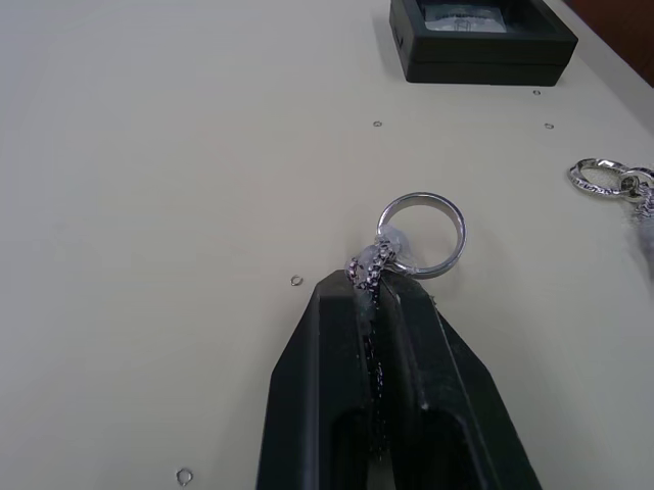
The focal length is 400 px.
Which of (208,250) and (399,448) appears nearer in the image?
(399,448)

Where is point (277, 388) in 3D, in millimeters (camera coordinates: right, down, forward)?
(-8, 23, 66)

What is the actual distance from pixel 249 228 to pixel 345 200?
30mm

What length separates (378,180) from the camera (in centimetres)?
12.9

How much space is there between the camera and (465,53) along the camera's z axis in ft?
0.549

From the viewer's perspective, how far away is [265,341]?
9.3cm

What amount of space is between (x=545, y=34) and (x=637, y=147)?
62 mm

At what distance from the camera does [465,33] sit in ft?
0.542

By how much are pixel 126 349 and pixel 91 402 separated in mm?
12

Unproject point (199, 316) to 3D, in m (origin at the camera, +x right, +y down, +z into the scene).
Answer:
(-0.031, 0.017, 0.097)

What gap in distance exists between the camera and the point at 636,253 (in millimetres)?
114

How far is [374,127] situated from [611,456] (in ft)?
0.385

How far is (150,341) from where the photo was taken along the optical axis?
0.093 m

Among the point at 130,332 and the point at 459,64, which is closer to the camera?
the point at 130,332

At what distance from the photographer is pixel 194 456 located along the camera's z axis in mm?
77

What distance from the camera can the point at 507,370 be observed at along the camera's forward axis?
9.0 cm

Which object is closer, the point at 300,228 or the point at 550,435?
the point at 550,435
